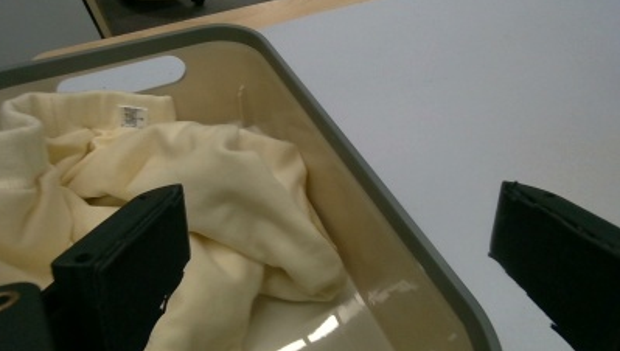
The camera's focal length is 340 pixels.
1. Which has more distance from the camera: pixel (595, 78) or the basket @ (317, 333)?
pixel (595, 78)
2. From this vantage point, how far off is pixel (432, 123) in cm?
31.8
3. What depth does the camera see pixel (148, 93) at in cm?
26.1
4. Depth ordering question: pixel (167, 232) in front of pixel (235, 34) relative to the camera? Return a boolean.
true
5. Compare the depth of pixel (423, 75) and pixel (75, 19). Which is farther?
pixel (75, 19)
6. how far pixel (423, 75) from the basket @ (317, 333)
In cm, please.
28.4
